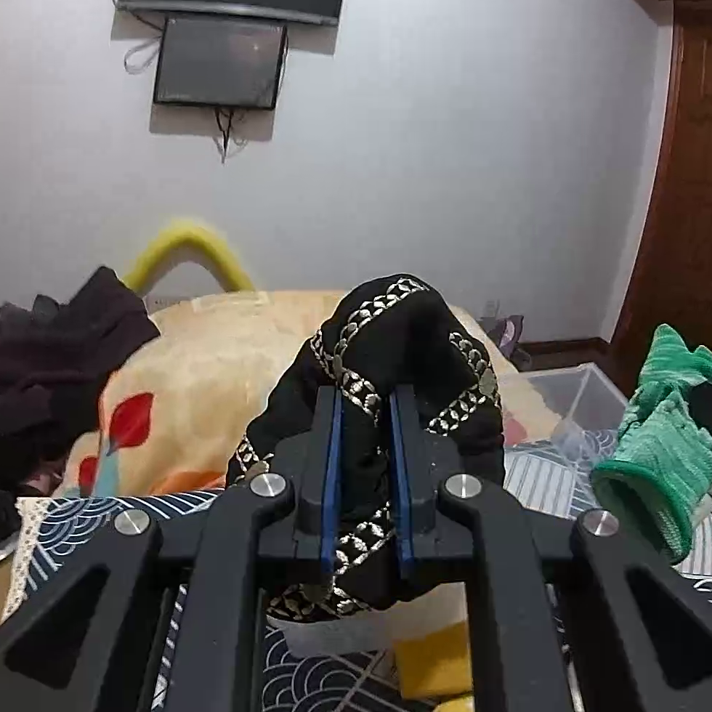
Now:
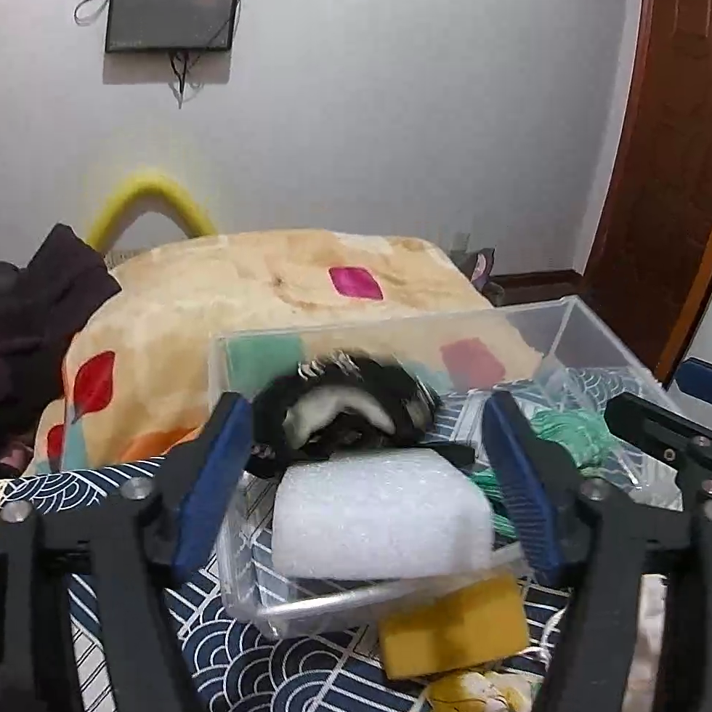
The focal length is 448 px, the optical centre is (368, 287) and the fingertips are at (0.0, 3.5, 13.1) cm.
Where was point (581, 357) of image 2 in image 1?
[597, 421]
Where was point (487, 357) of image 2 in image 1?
[510, 419]
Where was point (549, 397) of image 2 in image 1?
[565, 457]
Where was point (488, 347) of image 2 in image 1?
[512, 409]
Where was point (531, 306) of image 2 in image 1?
[552, 373]
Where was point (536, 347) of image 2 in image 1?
[555, 411]
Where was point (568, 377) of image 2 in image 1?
[584, 439]
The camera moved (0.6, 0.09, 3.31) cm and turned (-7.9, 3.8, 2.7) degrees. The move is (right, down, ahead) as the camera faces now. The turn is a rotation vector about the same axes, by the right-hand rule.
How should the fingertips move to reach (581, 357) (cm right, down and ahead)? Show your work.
In image 1: (597, 421)
Lens distortion: too large to triangulate
Estimated depth ≈ 29.9 cm
Right of the camera ≈ 15.6 cm
Down from the camera ≈ 5.2 cm
From the fingertips = (right, down, depth) - fingertips = (15.6, 5.2, 29.9) - (0.0, 3.5, 13.1) = (15.6, 1.7, 16.8) cm
If I closed now, would that point be between the fingertips? no
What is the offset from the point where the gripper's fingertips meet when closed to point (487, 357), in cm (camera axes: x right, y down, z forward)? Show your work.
In image 1: (510, 419)
Lens distortion: too large to triangulate
Estimated depth ≈ 31.1 cm
Right of the camera ≈ 8.5 cm
Down from the camera ≈ 5.1 cm
From the fingertips = (right, down, depth) - fingertips = (8.5, 5.1, 31.1) - (0.0, 3.5, 13.1) = (8.5, 1.6, 18.0) cm
If I closed now, would that point be between the fingertips? no
